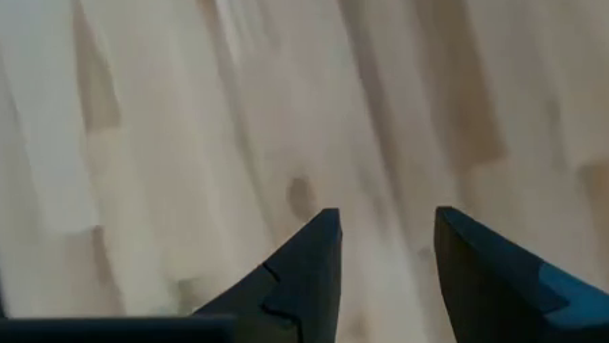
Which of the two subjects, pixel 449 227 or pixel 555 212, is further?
pixel 555 212

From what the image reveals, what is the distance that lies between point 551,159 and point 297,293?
0.957 feet

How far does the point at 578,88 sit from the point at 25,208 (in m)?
0.425

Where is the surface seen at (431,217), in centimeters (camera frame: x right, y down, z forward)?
(9.3, 3.3, 31.3)

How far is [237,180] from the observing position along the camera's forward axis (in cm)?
33.5

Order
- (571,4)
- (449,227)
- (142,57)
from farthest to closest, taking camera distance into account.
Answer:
(142,57) → (571,4) → (449,227)

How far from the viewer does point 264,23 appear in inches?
12.72

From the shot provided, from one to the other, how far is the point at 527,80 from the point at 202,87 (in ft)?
0.779

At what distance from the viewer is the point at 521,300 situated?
0.200ft

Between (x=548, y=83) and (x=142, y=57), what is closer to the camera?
(x=548, y=83)

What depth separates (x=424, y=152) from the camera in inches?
12.22

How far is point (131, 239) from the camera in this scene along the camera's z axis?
1.154ft

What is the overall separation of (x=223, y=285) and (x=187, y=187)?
7.8 cm

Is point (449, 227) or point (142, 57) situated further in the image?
point (142, 57)

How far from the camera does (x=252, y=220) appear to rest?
1.100ft

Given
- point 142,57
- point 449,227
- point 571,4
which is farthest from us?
point 142,57

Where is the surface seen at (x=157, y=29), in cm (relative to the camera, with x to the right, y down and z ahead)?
(-11.0, -10.7, 33.7)

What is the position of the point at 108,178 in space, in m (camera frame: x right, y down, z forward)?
(-0.148, 0.004, 0.351)

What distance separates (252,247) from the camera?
0.337 meters

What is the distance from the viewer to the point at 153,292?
352 mm

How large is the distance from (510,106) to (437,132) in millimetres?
55

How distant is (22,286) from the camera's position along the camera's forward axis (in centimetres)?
36.9

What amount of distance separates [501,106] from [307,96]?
14.0 centimetres
